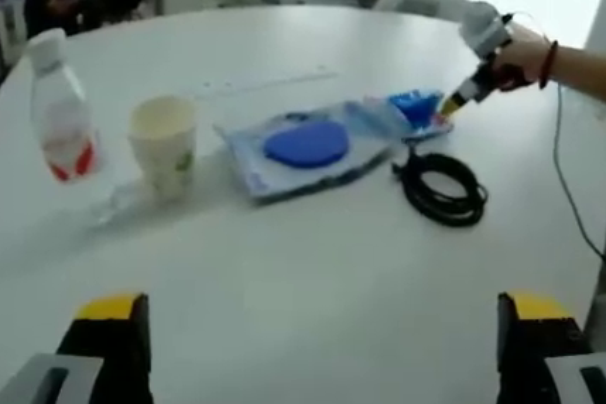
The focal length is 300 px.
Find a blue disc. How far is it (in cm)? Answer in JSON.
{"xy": [314, 143], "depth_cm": 35.1}
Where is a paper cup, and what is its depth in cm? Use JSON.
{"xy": [163, 122], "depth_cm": 24.0}
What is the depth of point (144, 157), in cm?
22.2
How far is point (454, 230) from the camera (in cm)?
29.6
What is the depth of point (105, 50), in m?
0.523
